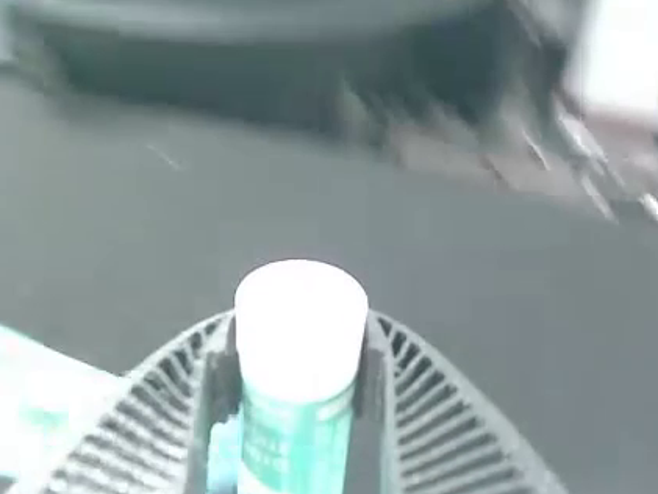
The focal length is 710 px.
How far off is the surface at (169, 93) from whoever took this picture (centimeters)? 63.7 centimeters
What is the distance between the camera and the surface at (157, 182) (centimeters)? 55.0 centimeters
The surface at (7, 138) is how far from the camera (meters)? 0.591 meters
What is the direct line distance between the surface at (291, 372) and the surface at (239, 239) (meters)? 0.391 meters
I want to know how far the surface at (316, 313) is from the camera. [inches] 4.7 inches
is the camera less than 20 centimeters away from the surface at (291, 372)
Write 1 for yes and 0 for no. 1
